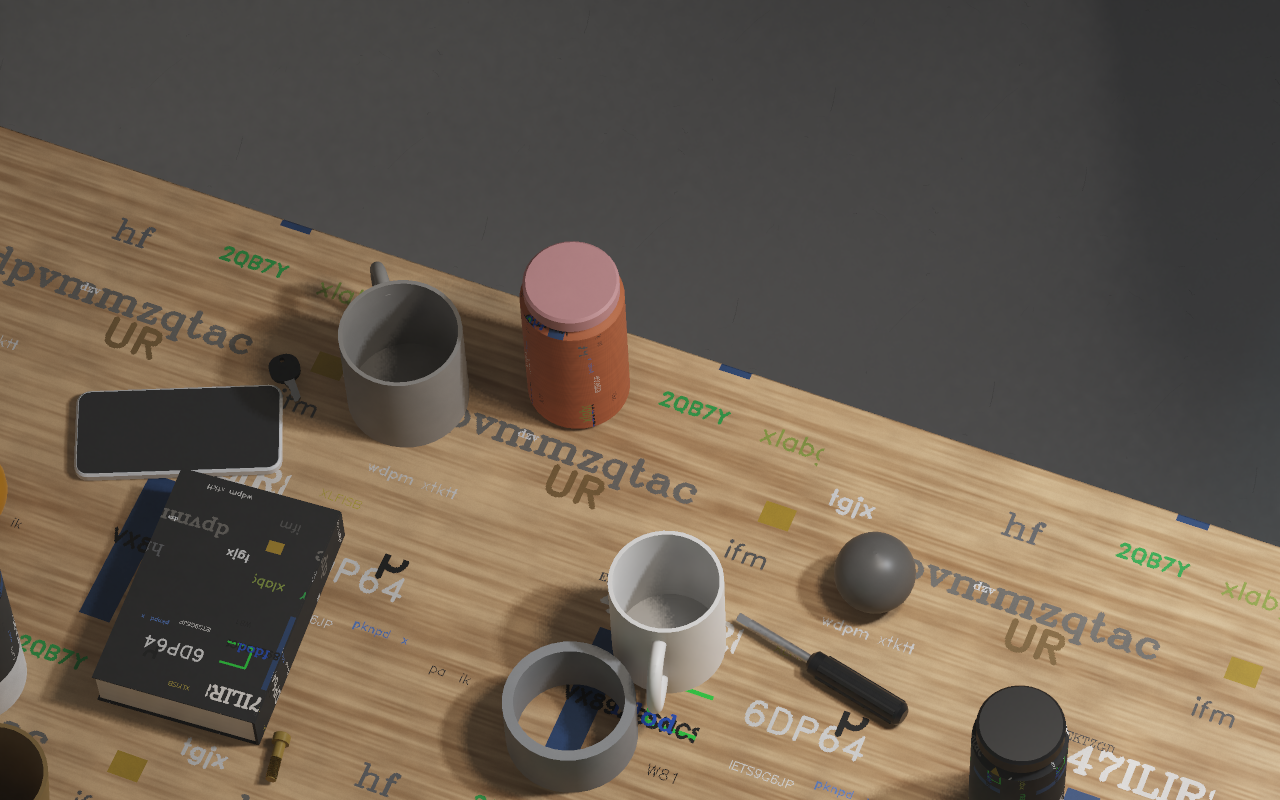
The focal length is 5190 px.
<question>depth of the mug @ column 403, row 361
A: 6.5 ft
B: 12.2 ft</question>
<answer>B</answer>
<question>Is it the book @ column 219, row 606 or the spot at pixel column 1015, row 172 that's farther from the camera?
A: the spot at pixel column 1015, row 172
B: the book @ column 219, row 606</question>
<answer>A</answer>
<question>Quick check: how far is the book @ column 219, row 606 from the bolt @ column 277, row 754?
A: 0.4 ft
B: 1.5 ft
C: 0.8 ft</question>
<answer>A</answer>
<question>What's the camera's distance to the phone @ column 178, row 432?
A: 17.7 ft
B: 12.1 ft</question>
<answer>B</answer>
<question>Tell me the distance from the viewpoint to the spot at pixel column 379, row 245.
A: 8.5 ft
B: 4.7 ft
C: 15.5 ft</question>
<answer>C</answer>
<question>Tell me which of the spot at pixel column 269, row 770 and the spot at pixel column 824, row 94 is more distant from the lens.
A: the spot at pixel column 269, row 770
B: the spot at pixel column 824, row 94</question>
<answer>B</answer>
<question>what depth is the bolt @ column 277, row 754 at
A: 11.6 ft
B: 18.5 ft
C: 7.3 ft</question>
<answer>A</answer>
